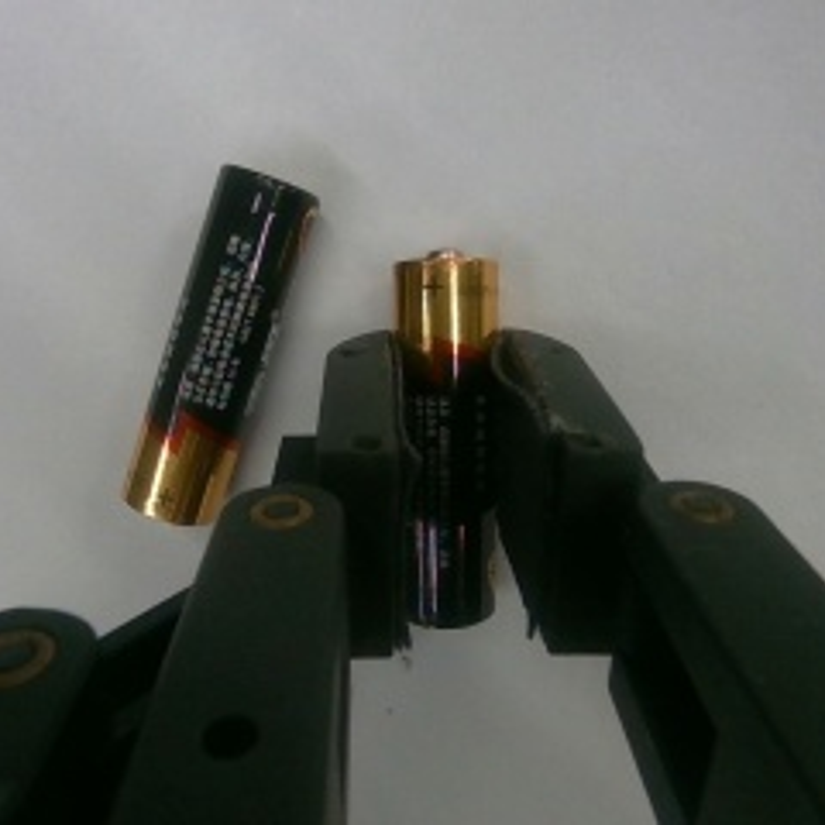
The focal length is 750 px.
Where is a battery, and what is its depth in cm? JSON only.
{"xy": [262, 211], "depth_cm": 9.8}
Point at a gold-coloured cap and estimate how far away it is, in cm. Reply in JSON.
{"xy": [445, 283], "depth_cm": 9.0}
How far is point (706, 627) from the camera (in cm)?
5.8
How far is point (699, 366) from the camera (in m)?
0.106
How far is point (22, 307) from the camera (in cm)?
11.8
